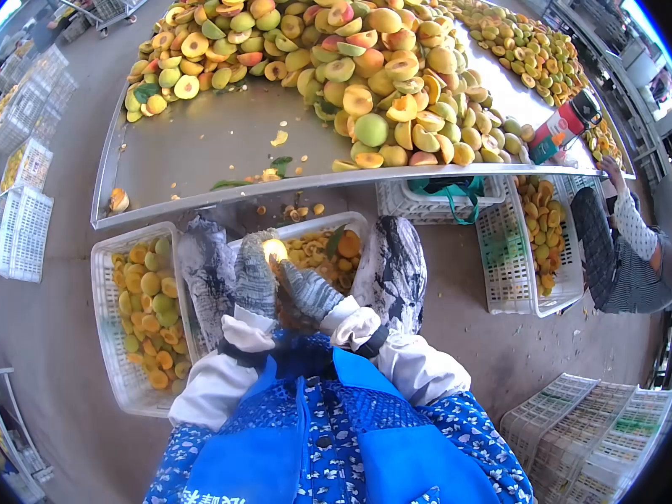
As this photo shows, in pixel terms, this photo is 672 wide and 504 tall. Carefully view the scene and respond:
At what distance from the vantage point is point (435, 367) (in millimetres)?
326

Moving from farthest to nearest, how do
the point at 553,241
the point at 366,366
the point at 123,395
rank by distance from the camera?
the point at 553,241
the point at 123,395
the point at 366,366

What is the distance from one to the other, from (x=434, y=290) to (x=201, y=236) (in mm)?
775

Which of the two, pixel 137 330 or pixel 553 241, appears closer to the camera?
pixel 137 330

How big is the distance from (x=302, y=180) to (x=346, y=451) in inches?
15.71

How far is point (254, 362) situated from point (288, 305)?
0.101 m

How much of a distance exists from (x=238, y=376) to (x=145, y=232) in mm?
556

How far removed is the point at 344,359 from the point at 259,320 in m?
0.133

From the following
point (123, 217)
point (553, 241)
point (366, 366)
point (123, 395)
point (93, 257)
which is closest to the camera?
point (366, 366)

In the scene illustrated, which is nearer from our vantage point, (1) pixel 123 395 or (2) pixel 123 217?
(2) pixel 123 217

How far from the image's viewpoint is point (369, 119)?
435 mm

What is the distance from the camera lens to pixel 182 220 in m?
0.866

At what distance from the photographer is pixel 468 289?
899 millimetres

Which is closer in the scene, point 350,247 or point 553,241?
point 350,247

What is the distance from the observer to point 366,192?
0.932 m

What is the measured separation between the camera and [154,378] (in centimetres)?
62.4

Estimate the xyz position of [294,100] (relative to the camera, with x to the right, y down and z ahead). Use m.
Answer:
(-0.094, -0.355, 0.525)

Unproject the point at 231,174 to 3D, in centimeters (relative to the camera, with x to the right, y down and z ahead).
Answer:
(-20.9, -15.5, 47.5)

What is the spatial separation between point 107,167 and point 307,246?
583 millimetres

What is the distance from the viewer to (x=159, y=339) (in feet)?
2.121

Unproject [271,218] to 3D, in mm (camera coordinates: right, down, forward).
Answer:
(-225, -118, 885)

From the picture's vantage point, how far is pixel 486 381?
830 mm

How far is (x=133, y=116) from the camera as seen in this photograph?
0.484 meters
